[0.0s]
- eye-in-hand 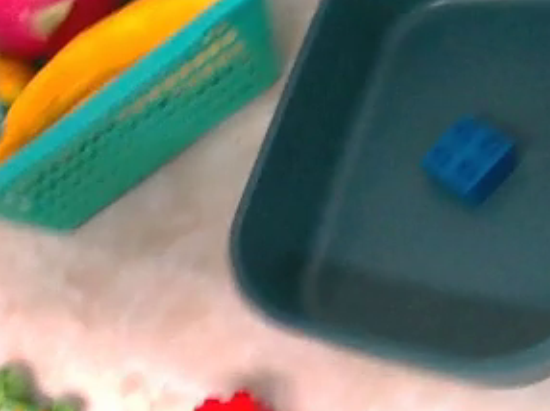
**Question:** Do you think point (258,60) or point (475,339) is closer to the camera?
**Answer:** Point (475,339) is closer.

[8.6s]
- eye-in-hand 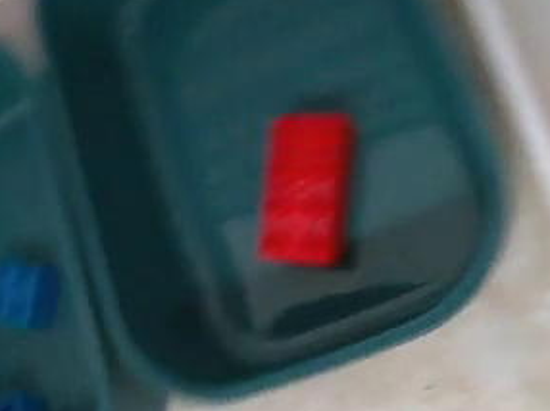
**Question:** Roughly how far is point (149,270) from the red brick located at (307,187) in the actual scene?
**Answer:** It comes to 8.0 cm.

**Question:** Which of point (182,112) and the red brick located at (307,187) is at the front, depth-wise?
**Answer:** It's the red brick located at (307,187).

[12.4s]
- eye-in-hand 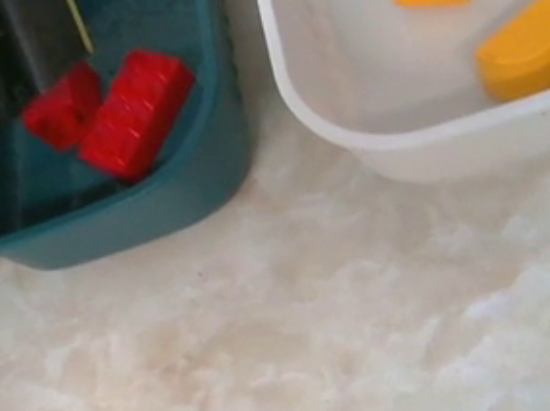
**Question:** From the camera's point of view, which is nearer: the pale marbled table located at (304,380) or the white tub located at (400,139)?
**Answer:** The white tub, by the look of it.

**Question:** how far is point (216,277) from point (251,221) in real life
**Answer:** Roughly 3.0 cm in a straight line.

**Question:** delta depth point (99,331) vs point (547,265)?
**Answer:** The gap is 6.0 cm.

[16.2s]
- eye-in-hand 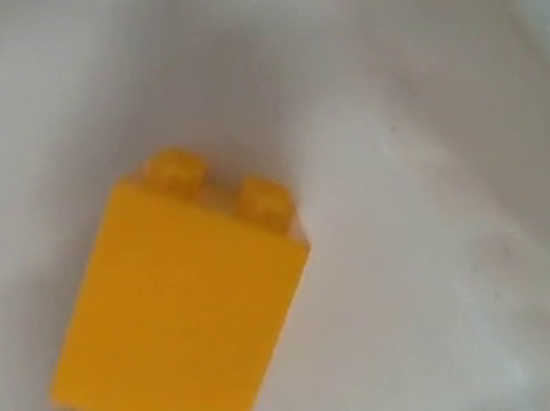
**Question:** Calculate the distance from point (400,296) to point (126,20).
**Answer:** Roughly 7.3 cm in a straight line.

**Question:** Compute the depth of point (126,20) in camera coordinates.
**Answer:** About 13.7 cm from the camera.

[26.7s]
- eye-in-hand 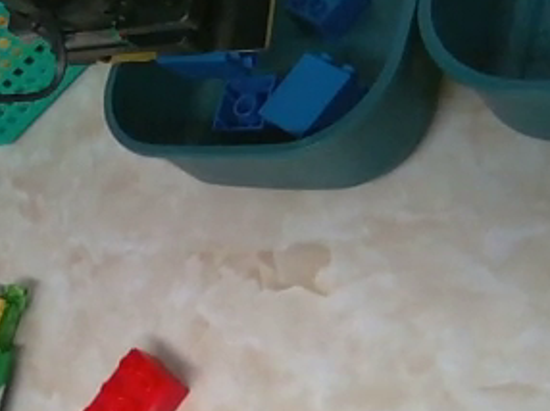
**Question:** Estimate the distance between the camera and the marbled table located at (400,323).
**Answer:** 33.8 cm or so.

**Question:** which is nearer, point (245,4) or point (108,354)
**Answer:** Point (245,4), I think.

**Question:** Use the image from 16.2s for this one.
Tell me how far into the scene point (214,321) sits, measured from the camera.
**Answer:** About 11.6 cm.

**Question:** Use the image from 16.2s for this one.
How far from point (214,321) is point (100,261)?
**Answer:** Roughly 2.0 cm in a straight line.

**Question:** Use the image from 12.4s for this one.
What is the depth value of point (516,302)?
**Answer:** 29.6 cm.

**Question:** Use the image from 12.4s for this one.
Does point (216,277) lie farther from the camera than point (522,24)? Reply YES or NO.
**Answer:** YES.

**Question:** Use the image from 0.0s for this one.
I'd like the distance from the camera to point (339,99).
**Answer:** Its depth is about 43.7 cm.

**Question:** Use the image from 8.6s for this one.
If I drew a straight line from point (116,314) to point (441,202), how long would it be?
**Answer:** ~14.1 cm

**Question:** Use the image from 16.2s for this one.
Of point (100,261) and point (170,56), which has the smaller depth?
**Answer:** That's point (100,261).

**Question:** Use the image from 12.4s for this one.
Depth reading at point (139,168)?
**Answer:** The depth is 37.0 cm.

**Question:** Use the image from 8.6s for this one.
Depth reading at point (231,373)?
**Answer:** I'd say 32.6 cm.

